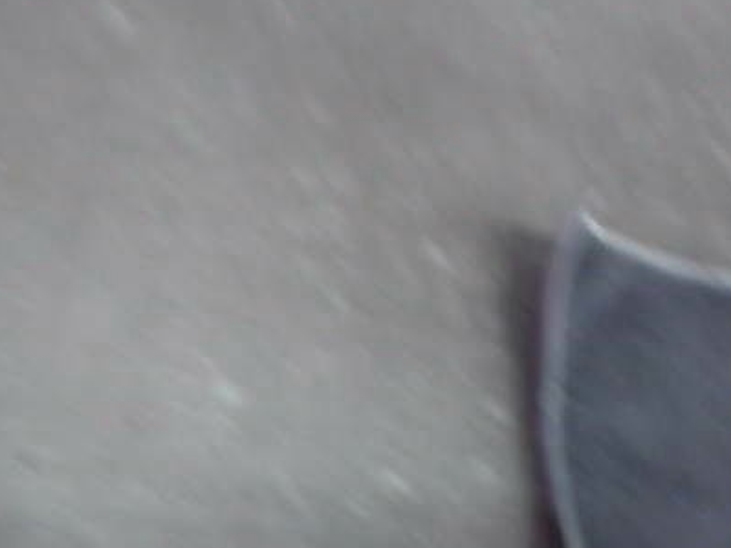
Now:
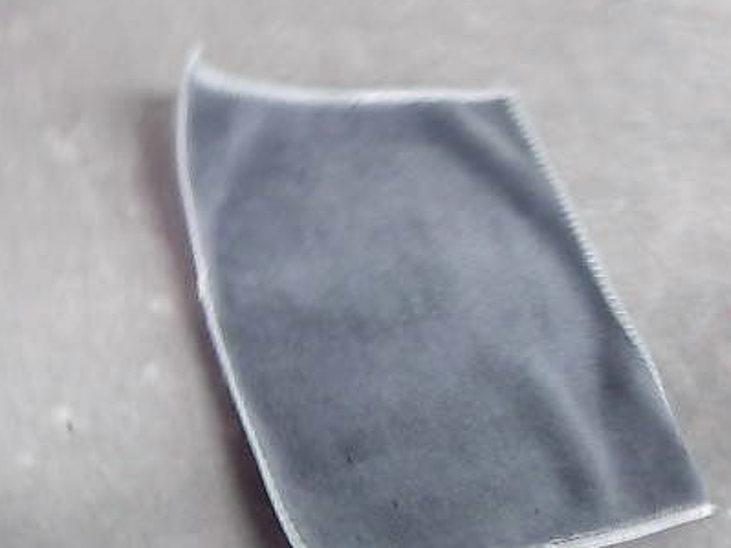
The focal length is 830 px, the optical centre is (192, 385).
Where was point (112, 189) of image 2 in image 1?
[473, 300]
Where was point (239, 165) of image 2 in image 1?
[594, 310]
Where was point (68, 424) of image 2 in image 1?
[399, 491]
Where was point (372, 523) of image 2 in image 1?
out of view
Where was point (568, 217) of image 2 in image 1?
out of view
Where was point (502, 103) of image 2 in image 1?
out of view
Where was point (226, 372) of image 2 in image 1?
[551, 491]
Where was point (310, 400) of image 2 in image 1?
[630, 543]
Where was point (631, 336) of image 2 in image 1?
out of view
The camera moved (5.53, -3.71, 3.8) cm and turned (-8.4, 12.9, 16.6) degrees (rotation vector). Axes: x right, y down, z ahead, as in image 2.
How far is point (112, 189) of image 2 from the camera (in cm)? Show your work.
Same point in image 1: (473, 300)
Lens distortion: small
Corrected for the turn = (473, 300) rotated by (8.4, -12.9, -16.6) degrees = (232, 132)
Parallax in x = 232 − 112 = 120 px
Pixels from centre = 232 − 192 = 40 px
Depth = (focal length × move right − pixels from centre × move ahead) / parallax = (830 × 5.53 − 40 × 3.8) / 120 = (4589.9 − 152) / 120 = 4437.9 / 120 = 37.0 cm
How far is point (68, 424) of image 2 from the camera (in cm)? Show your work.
Same point in image 1: (399, 491)
Lens distortion: small
Corrected for the turn = (399, 491) rotated by (8.4, -12.9, -16.6) degrees = (213, 334)
Parallax in x = 213 − 68 = 145 px
Pixels from centre = 213 − 192 = 21 px
Depth = (focal length × move right − pixels from centre × move ahead) / parallax = (830 × 5.53 − 21 × 3.8) / 145 = (4589.9 − 79.8) / 145 = 4510.1 / 145 = 31.1 cm
